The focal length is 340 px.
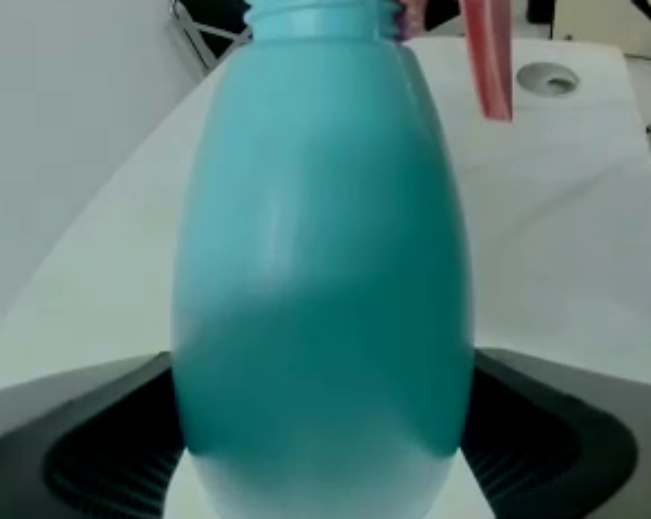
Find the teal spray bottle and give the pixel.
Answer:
(323, 276)

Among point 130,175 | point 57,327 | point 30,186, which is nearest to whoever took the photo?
point 57,327

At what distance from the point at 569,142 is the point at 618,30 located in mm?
1679

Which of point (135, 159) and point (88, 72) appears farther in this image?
point (88, 72)

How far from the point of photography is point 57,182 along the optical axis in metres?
0.885

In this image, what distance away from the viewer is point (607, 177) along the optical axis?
0.222 metres

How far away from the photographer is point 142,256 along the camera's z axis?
0.327m

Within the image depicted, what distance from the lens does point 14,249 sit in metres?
0.832

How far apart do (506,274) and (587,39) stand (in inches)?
70.25

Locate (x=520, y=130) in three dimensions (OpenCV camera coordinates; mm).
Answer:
(180, -112, 268)

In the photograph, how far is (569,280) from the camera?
19.9 centimetres

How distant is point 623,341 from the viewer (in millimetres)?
172

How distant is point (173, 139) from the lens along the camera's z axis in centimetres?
43.1

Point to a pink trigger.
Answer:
(486,27)

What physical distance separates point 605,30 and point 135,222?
196.0 centimetres

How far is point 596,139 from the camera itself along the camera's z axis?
240mm

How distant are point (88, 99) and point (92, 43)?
7.34 inches

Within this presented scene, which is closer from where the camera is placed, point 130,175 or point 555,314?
point 555,314

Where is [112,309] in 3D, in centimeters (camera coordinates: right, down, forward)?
(-20.6, 5.6, 30.2)
